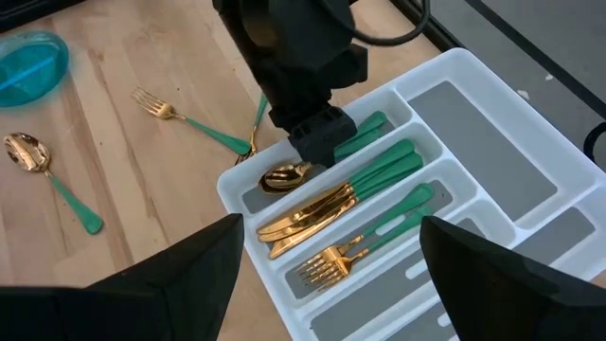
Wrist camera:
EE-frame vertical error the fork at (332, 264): 7 inches down.
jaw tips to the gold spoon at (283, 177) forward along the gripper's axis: 10 inches.
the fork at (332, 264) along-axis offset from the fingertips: 8 inches.
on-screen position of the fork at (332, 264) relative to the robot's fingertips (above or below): Below.
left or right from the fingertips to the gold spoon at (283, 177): Left.
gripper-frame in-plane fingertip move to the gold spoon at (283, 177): 1 inch left and 3 inches down.
